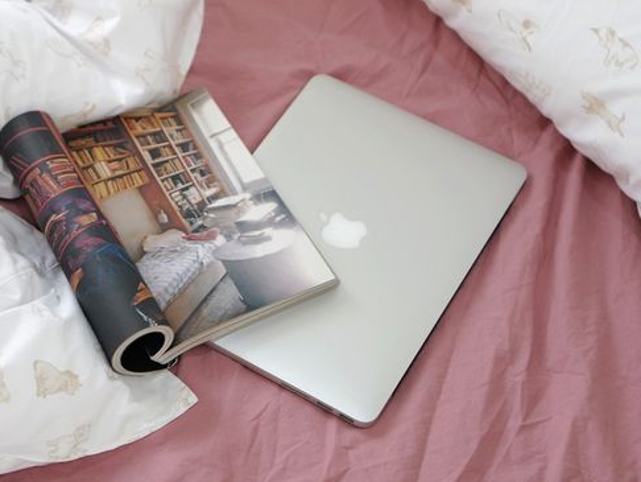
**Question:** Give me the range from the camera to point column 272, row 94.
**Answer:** 170.1 centimeters.

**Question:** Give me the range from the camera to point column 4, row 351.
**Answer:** 145.0 centimeters.

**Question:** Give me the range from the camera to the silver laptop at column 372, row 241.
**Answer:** 159.8 centimeters.

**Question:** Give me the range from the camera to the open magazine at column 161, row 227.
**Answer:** 159.3 centimeters.

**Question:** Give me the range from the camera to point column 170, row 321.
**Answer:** 152.5 centimeters.

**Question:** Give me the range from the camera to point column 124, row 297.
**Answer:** 148.1 centimeters.

